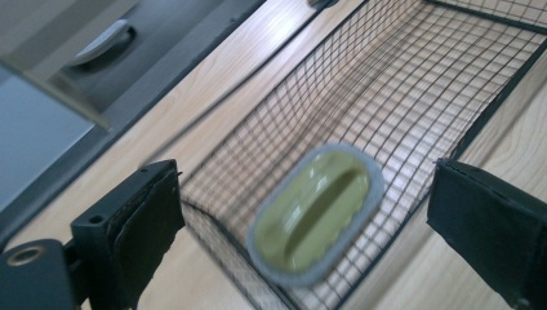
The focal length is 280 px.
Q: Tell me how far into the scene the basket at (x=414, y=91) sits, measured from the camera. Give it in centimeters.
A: Its depth is about 28.9 cm.
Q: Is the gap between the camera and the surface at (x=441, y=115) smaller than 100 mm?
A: No
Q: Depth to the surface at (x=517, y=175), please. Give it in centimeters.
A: That's 22.9 cm.
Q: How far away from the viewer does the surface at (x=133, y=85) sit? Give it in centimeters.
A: The camera is 140.9 cm from the surface at (x=133, y=85).
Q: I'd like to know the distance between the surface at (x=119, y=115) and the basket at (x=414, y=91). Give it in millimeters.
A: 1381 mm or so.
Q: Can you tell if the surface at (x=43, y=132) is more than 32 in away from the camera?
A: Yes
